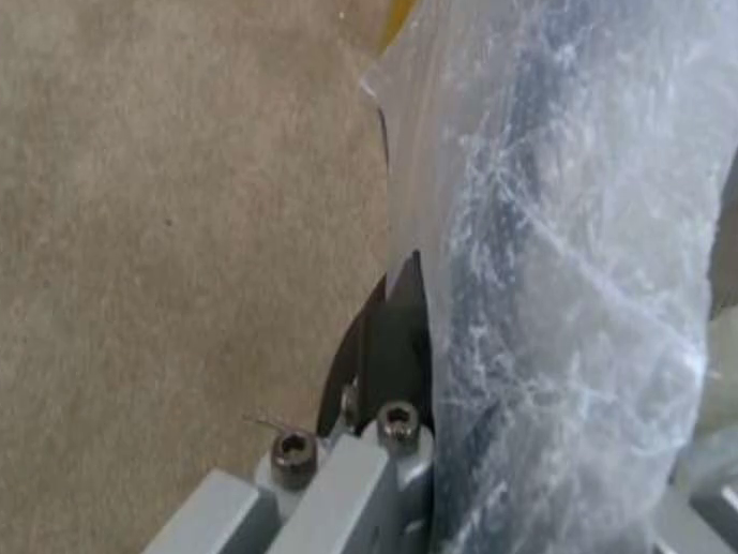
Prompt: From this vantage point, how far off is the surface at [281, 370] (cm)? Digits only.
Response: 43.8

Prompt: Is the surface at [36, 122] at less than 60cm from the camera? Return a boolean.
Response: true

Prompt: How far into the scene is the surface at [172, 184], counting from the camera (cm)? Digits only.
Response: 48.4

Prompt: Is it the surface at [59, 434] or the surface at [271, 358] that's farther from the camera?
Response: surface at [271, 358]

